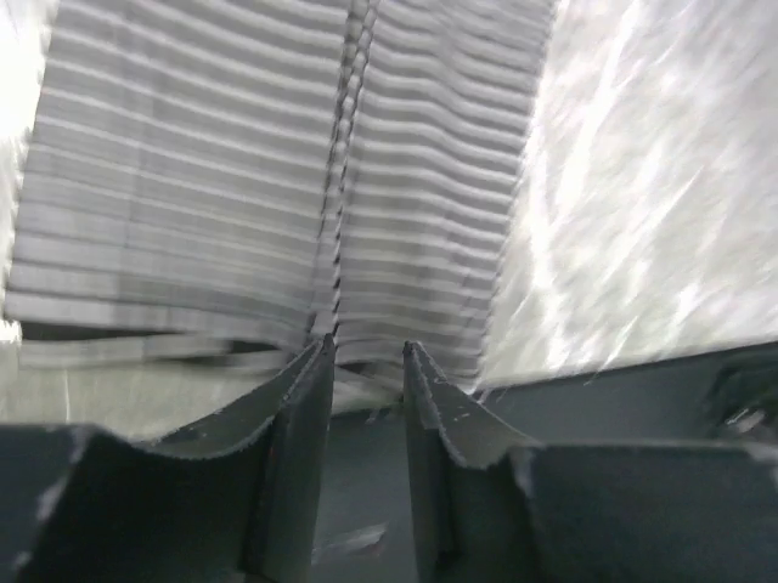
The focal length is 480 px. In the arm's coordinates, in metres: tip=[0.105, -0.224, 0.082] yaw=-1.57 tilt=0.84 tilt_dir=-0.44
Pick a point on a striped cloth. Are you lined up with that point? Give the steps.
Striped cloth: pixel (260, 176)
Where the gripper would land if it went straight down: (306, 313)
Offset right in the picture ≈ -0.018 m
Offset up in the picture ≈ 0.059 m
Picture right, in the arm's axes = (cos(yaw), sin(yaw)) = (cos(-1.57), sin(-1.57)) = (0.001, -1.000)
Picture up, in the arm's axes = (-sin(yaw), cos(yaw)) = (1.000, 0.001)
Move = offset right × picture right + offset up × picture up = -0.018 × (0.001, -1.000) + 0.059 × (1.000, 0.001) = (0.059, 0.018) m
Goal = tip + move = (0.105, -0.224) + (0.059, 0.018) = (0.164, -0.206) m
Length of the move = √(0.059² + 0.018²) = 0.062 m
Lined up (within 0.02 m)? 0.062 ≥ 0.02, so no
